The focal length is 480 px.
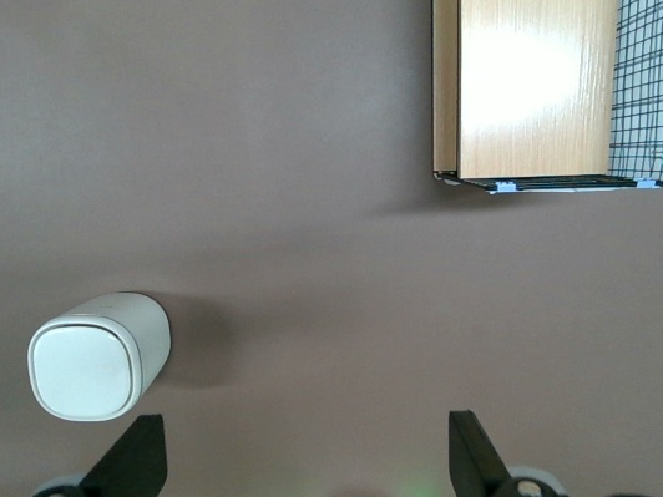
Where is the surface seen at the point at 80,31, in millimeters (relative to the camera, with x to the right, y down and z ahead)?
(-330, -285, 629)

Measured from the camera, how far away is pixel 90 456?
2.479 feet

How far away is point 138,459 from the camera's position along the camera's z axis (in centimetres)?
12.3

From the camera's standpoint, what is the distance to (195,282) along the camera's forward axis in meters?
0.693

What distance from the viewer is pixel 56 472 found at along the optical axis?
76.3cm

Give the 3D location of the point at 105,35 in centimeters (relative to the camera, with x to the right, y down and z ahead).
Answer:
(-29.7, -28.0, 62.9)

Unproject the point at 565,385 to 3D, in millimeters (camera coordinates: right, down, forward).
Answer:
(350, 205, 709)

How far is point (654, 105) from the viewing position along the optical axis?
423 mm

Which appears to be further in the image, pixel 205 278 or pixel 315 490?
pixel 315 490

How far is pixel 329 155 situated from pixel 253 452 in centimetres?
46.8

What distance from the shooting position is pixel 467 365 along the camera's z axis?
707 millimetres

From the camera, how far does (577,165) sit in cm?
49.6

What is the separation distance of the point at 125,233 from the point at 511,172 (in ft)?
1.696

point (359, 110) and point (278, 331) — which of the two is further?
point (278, 331)

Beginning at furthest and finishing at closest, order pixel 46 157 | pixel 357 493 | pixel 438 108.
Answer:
pixel 357 493
pixel 46 157
pixel 438 108

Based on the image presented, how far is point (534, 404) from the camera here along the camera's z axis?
2.350ft

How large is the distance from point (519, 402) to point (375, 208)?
367 millimetres

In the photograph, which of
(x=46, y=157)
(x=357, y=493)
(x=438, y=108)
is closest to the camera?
(x=438, y=108)

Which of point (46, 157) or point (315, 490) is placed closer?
point (46, 157)

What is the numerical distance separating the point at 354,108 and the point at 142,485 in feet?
1.889

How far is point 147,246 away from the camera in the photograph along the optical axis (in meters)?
0.685

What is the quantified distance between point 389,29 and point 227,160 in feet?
0.903

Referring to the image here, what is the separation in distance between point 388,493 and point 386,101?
595 mm
